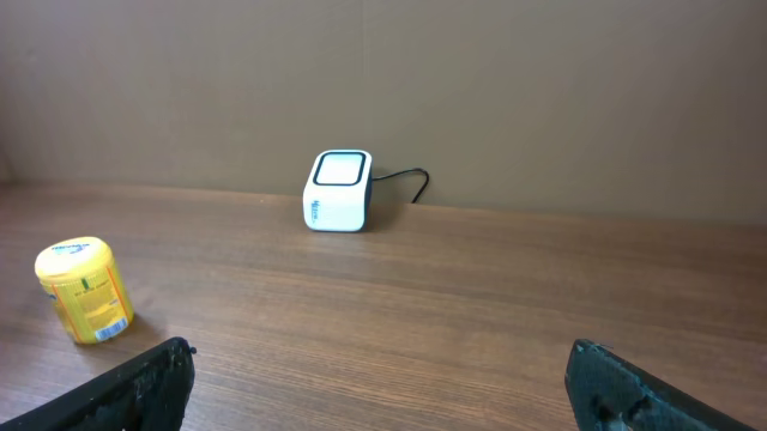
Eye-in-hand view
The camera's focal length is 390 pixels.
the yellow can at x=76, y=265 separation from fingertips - 359 millimetres.
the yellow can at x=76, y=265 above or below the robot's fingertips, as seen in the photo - Above.
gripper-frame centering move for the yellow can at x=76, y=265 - 267 millimetres left, then 109 millimetres down.
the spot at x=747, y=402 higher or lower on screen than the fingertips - Lower.
